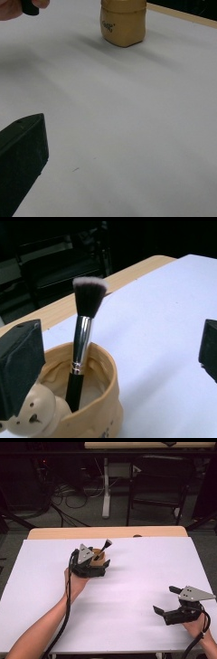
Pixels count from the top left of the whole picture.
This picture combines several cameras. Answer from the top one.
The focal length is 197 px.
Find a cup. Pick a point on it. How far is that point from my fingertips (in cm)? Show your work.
Where the fingertips would meet: at (140, 119), depth ~ 11.2 cm
Cup: at (123, 21), depth ~ 31.1 cm
Ahead = object depth - fingertip depth = 31.1 - 11.2 = 19.9 cm
Right of the fingertips ~ -1.2 cm
Down from the fingertips ~ -14.4 cm
Straight-line distance = sqrt(ahead**2 + right**2 + down**2) = sqrt(19.9**2 + (-1.2)**2 + (-14.4)**2) = 24.6 cm
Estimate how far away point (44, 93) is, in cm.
25.3
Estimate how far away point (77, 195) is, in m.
0.15
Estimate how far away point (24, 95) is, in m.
0.25
